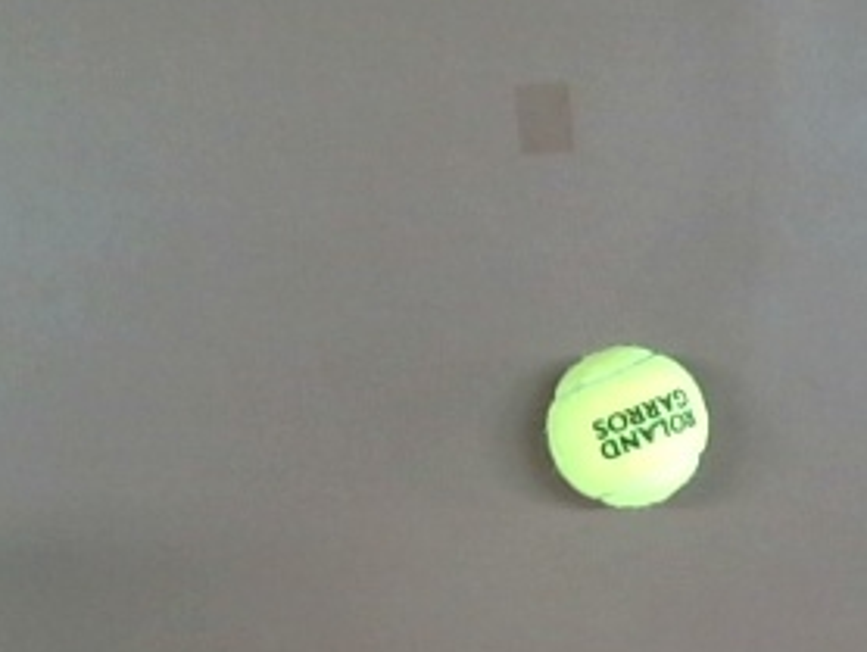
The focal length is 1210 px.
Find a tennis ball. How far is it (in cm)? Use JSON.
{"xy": [625, 425], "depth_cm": 49.0}
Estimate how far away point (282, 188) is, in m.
0.536
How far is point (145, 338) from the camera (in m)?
0.544
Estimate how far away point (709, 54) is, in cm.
53.1
